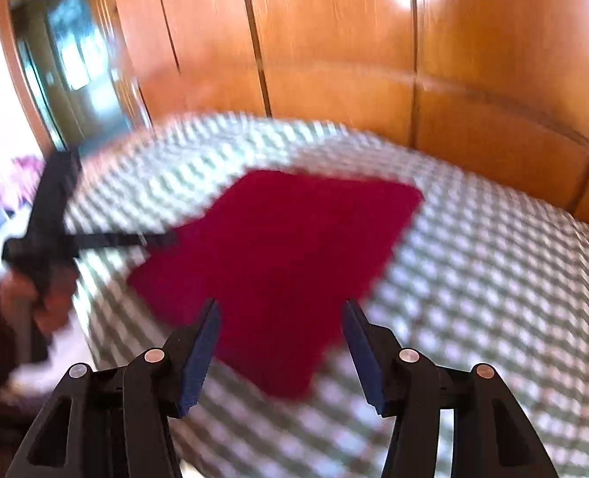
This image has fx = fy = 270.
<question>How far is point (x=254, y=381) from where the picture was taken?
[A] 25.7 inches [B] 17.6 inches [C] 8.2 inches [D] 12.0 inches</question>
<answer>C</answer>
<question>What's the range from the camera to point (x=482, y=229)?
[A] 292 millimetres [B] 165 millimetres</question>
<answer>A</answer>
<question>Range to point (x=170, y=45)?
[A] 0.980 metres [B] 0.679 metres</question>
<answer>B</answer>
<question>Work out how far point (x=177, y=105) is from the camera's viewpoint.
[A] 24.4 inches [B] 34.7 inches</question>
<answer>B</answer>
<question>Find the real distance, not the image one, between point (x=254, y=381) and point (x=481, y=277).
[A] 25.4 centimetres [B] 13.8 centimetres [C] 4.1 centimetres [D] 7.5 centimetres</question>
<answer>A</answer>
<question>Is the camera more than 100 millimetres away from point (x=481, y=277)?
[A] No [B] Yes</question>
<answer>B</answer>
